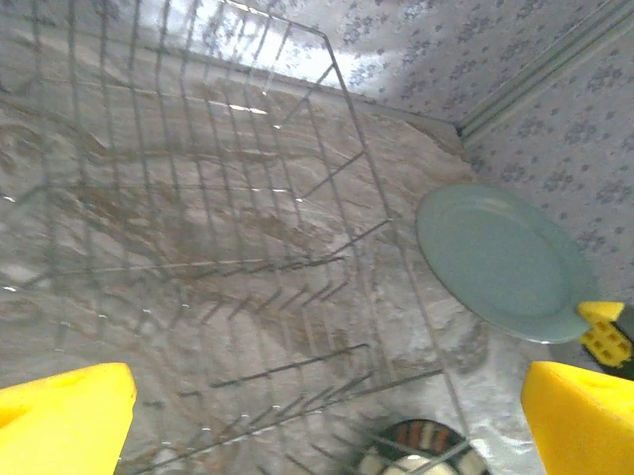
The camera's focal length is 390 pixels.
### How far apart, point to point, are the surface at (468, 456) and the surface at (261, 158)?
~41.0 centimeters

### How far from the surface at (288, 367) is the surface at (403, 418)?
~14.9 centimeters

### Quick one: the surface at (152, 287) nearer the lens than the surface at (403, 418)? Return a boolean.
True

